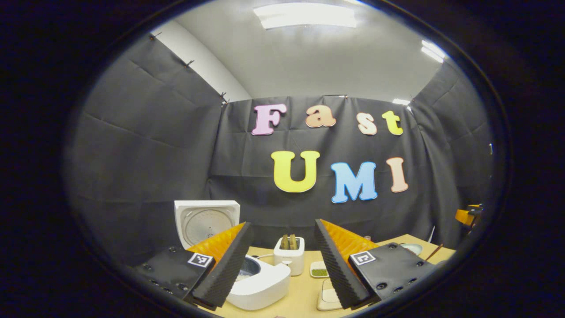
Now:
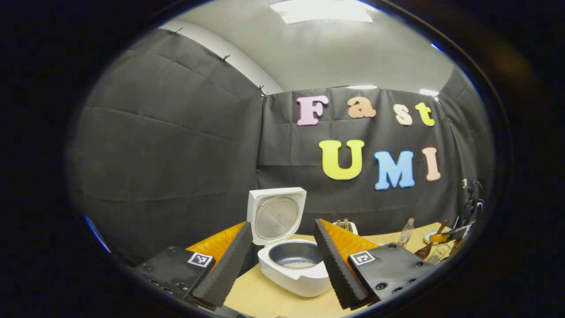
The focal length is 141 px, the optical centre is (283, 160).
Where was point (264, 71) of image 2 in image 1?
[235, 78]
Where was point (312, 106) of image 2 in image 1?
[269, 115]
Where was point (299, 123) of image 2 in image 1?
[253, 132]
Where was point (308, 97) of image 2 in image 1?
[266, 106]
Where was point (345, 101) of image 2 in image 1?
[304, 110]
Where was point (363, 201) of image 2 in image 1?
[318, 215]
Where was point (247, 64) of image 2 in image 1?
[219, 70]
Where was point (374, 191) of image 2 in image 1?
[331, 204]
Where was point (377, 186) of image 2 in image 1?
[334, 199]
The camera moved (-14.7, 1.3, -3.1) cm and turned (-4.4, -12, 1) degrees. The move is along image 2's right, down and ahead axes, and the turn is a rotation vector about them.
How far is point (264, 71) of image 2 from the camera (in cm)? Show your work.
In image 1: (235, 78)
Lens distortion: too large to triangulate
Depth by eye ≈ 234.6 cm
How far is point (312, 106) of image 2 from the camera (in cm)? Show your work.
In image 1: (269, 115)
Lens distortion: too large to triangulate
Depth by eye ≈ 115.5 cm
